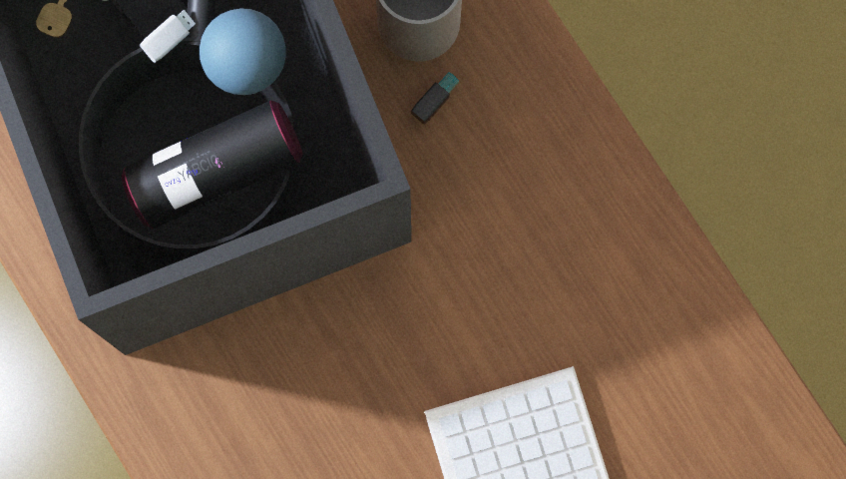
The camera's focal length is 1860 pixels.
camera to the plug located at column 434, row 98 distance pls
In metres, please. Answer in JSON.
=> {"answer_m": 1.6}
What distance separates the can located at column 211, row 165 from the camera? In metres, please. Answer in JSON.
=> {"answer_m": 1.4}
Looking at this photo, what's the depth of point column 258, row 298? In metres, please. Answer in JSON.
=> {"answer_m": 1.6}
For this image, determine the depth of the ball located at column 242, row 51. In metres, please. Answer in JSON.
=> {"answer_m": 1.4}
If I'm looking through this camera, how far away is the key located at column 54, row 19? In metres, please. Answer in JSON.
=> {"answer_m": 1.6}
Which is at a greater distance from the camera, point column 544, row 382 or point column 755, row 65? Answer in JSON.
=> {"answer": "point column 755, row 65"}
